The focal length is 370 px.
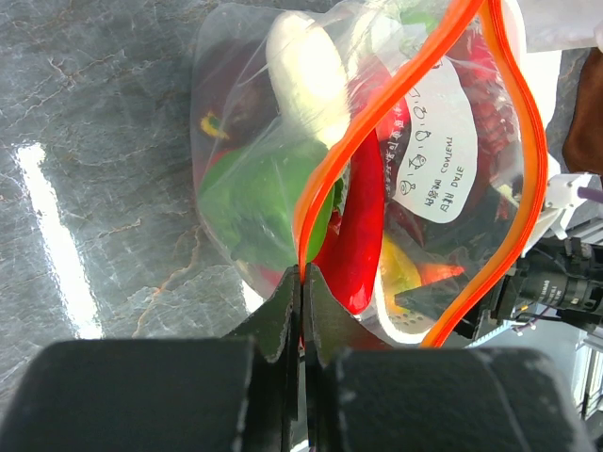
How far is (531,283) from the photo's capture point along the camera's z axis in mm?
301

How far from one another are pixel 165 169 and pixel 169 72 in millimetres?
80

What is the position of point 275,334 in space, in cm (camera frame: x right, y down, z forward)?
(-0.7, 2.4, 8.2)

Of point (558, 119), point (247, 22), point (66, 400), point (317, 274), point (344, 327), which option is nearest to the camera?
point (66, 400)

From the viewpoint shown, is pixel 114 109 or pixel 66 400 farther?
pixel 114 109

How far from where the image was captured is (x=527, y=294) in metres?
0.31

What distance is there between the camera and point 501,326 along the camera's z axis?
666 mm

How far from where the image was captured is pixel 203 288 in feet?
1.18

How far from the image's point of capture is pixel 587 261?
29.3cm

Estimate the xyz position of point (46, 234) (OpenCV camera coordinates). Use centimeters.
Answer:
(-20.1, 0.6, 28.3)

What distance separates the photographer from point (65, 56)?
0.870ft

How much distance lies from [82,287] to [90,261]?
0.92 inches

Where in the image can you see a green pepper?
(259, 193)

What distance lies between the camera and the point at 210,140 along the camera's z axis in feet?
1.04

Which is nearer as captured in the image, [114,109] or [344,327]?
[344,327]

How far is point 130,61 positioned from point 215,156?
0.316ft

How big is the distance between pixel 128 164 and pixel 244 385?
1.017 ft

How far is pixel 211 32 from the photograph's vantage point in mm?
312

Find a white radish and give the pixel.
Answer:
(306, 67)
